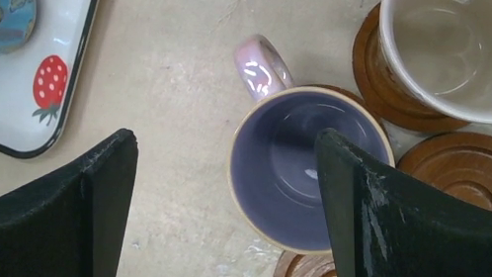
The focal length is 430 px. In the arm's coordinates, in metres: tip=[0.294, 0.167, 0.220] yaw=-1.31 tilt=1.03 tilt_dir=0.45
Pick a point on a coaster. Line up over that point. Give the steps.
Coaster: at (467, 163)
Where the gripper would land: (303, 136)
Offset right in the picture ~ 0.118 m
Offset up in the picture ~ -0.020 m
Picture right, in the arm's axes = (cos(yaw), sin(yaw)) = (cos(-1.31), sin(-1.31)) = (0.258, -0.966)
Picture up, in the arm's axes = (-sin(yaw), cos(yaw)) = (0.966, 0.258)
Move = offset right * picture right + offset up * picture up = 0.118 * (0.258, -0.966) + (-0.020) * (0.966, 0.258) = (0.011, -0.119) m
Target = tip + move = (0.294, 0.167) + (0.011, -0.119) = (0.305, 0.048) m
Distance to move = sqrt(0.011**2 + (-0.119)**2) = 0.120 m
Lined up to begin with (within 0.02 m)? 0.120 >= 0.02, so no
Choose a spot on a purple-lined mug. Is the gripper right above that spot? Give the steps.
Purple-lined mug: at (261, 161)
Where the gripper would land: (303, 136)
Offset right in the picture ~ -0.016 m
Offset up in the picture ~ -0.015 m
Picture right, in the arm's axes = (cos(yaw), sin(yaw)) = (cos(-1.31), sin(-1.31)) = (0.258, -0.966)
Picture up, in the arm's axes = (-sin(yaw), cos(yaw)) = (0.966, 0.258)
Move = offset right * picture right + offset up * picture up = -0.016 * (0.258, -0.966) + (-0.015) * (0.966, 0.258) = (-0.019, 0.012) m
Target = tip + move = (0.294, 0.167) + (-0.019, 0.012) = (0.275, 0.179) m
Distance to move = sqrt((-0.019)**2 + 0.012**2) = 0.022 m
Lined up (within 0.02 m)? 0.022 >= 0.02, so no
